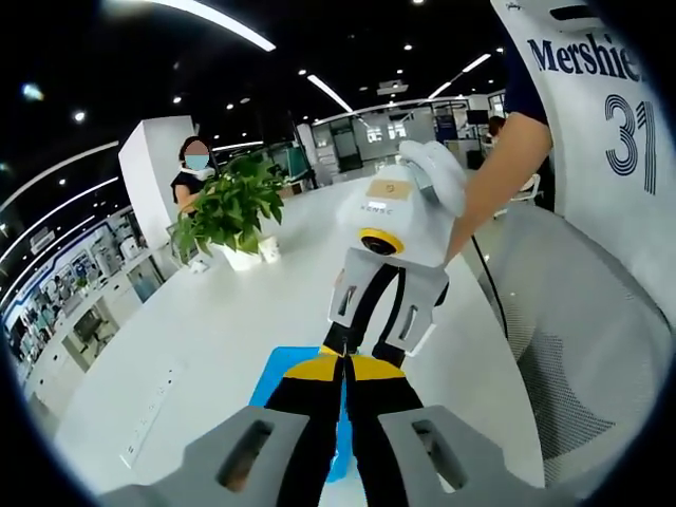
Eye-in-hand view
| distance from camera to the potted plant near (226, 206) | 0.529 m |
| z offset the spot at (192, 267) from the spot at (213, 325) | 0.358 m |
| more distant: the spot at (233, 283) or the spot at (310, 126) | the spot at (310, 126) |
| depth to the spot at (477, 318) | 0.287 m |
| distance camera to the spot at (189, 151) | 1.171 m |
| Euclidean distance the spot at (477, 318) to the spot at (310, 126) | 5.633 m |
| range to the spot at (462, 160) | 3.999 m |
